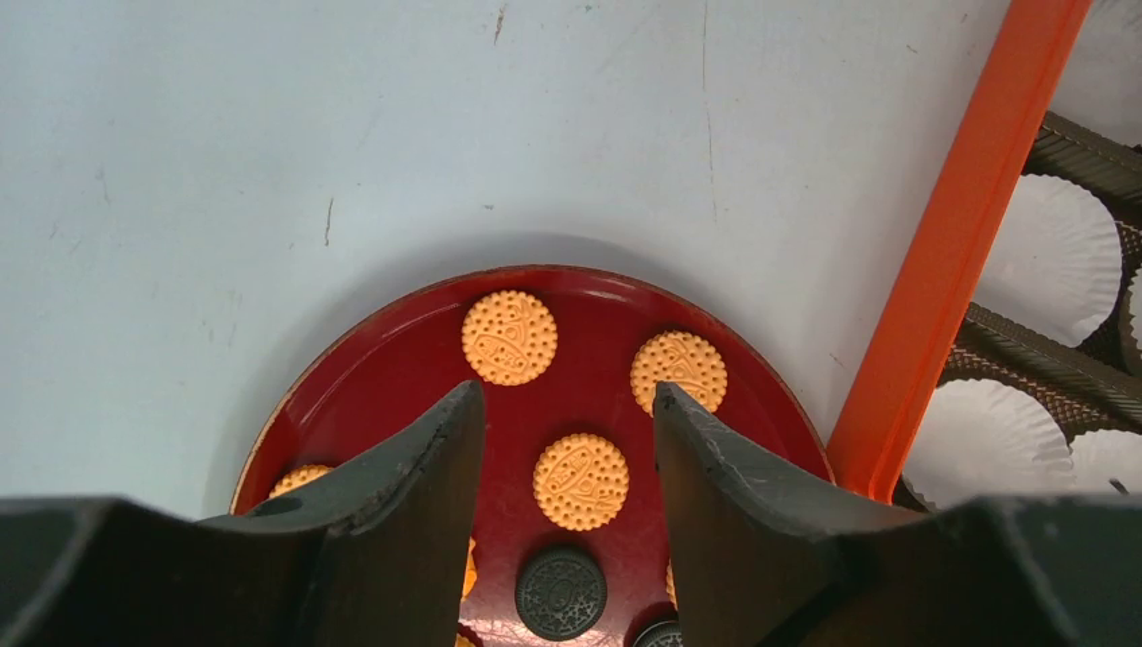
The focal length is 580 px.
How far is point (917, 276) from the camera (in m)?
0.293
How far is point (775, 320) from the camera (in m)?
0.311
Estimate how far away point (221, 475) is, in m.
0.293
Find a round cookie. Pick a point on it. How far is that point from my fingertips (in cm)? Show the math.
Where the fingertips would meet: at (567, 395), depth ≈ 14.9 cm
Round cookie: at (579, 481), depth ≈ 28.8 cm
Ahead = object depth - fingertip depth = 28.8 - 14.9 = 13.9 cm
Right of the fingertips ≈ 0.4 cm
Down from the fingertips ≈ 6.0 cm
Distance = sqrt(ahead^2 + right^2 + down^2) = sqrt(13.9^2 + 0.4^2 + 6.0^2) = 15.1 cm
